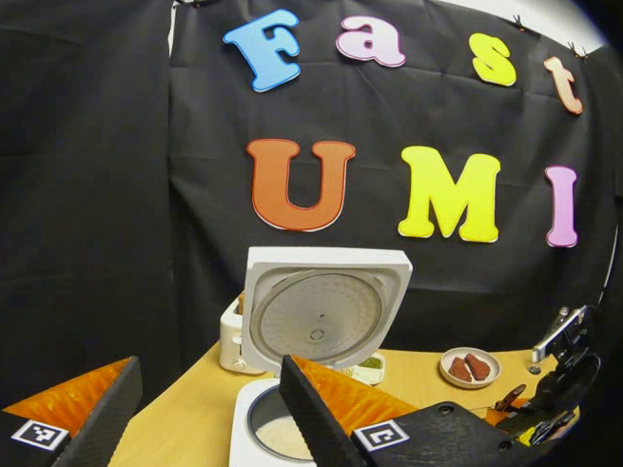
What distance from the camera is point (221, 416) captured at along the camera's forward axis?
455mm

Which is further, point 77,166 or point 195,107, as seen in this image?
point 195,107

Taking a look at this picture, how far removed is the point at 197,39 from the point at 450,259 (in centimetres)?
115.4

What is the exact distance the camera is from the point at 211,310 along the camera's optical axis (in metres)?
0.93

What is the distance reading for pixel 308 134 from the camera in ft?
2.79

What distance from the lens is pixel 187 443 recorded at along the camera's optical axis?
36.0 centimetres

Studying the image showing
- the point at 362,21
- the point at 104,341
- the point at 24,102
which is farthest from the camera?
the point at 362,21

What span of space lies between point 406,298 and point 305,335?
53.6 centimetres

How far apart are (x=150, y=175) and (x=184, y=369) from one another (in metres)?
0.81

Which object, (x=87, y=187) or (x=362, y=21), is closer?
(x=87, y=187)

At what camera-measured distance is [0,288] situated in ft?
1.28

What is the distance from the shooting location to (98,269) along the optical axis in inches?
25.20

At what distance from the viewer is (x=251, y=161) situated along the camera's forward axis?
2.858 feet

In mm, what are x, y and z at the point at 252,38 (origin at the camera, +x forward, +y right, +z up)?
(794, -137, 725)

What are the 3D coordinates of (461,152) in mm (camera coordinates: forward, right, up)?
(820, 479, 263)

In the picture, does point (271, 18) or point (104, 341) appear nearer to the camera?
point (104, 341)

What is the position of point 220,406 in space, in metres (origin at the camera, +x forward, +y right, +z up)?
(0.481, -0.147, -0.384)

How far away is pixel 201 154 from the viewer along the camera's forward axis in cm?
85.1

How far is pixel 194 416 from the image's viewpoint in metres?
0.43

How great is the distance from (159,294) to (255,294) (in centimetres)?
61.7

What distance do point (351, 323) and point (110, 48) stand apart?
3.181 feet

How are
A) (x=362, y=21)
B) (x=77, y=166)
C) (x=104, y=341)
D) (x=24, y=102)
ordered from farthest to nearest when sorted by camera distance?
1. (x=362, y=21)
2. (x=104, y=341)
3. (x=77, y=166)
4. (x=24, y=102)

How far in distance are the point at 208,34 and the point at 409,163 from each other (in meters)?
0.82
